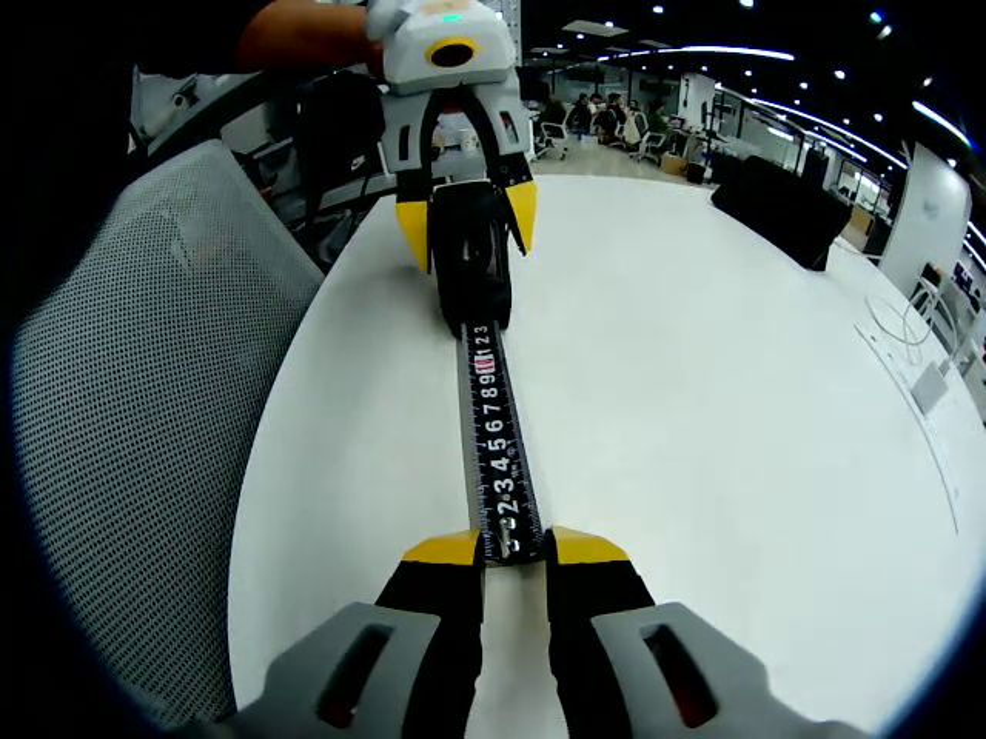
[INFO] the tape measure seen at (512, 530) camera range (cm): 11.8
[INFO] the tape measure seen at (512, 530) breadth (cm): 2.2
